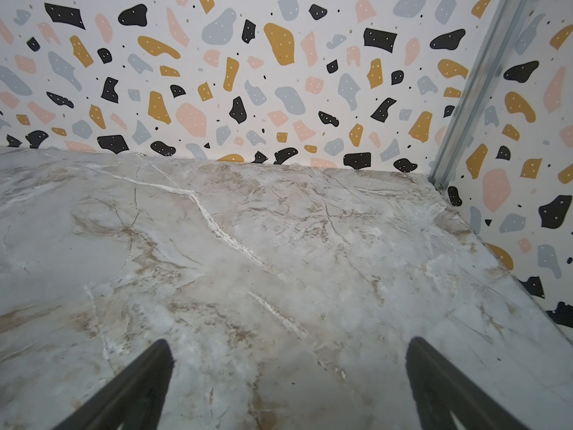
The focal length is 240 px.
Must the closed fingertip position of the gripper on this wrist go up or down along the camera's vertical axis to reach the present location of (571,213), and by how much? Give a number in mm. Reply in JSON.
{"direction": "up", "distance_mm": 52}

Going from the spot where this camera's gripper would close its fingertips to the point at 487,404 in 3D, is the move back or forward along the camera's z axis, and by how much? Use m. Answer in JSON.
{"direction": "back", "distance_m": 0.033}

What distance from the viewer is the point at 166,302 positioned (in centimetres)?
23.0

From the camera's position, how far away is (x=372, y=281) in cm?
26.0

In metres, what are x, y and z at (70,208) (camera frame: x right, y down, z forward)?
(-0.292, -0.009, 0.332)

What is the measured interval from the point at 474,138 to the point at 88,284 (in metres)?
0.60

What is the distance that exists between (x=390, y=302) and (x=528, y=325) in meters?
0.13

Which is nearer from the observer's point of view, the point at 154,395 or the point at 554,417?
the point at 154,395

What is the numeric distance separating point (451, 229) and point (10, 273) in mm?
518

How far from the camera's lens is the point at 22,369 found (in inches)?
7.18

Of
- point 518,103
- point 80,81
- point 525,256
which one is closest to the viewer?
point 525,256

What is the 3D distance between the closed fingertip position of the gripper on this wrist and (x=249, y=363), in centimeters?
11.8

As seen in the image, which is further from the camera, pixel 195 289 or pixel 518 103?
pixel 518 103

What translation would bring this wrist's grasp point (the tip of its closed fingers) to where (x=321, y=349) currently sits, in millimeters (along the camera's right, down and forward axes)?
(29, 56, 108)

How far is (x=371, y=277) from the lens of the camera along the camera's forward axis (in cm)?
26.4

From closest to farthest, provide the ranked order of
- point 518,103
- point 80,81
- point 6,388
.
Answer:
point 6,388
point 518,103
point 80,81

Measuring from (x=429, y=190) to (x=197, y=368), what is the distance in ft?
1.39

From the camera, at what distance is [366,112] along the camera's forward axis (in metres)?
0.45

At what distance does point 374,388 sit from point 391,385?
0.01 m

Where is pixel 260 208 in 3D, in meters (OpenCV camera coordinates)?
(-0.038, -0.008, 0.352)

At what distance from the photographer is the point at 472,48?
1.278ft

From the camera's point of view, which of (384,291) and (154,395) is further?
(384,291)

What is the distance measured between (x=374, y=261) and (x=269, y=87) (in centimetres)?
33.2

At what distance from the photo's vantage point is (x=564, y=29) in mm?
296

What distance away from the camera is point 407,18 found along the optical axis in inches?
14.67

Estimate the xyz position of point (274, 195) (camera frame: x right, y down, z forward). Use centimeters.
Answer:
(-1.9, -2.8, 38.1)

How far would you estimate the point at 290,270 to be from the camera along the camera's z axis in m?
0.27
